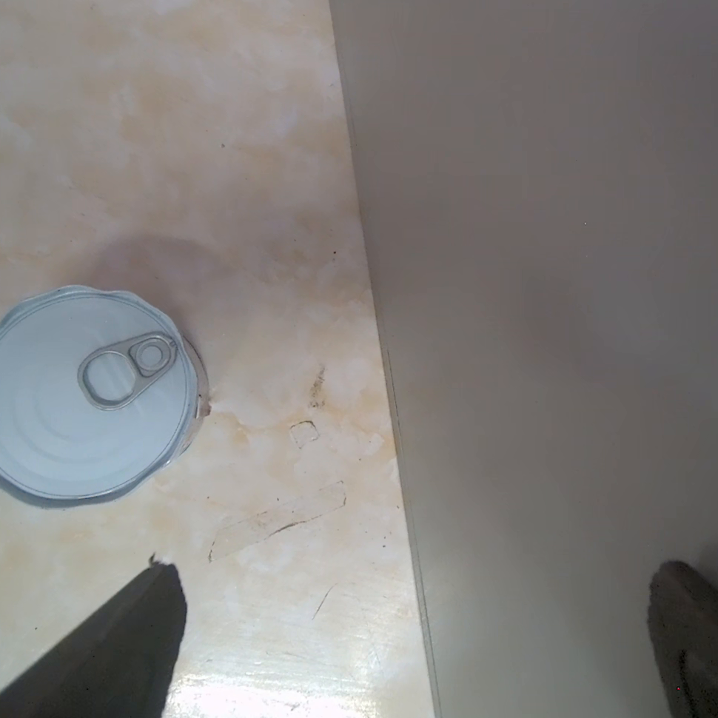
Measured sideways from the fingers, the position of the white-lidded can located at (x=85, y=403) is 0.115 m left.
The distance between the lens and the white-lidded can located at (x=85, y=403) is 0.177 m.
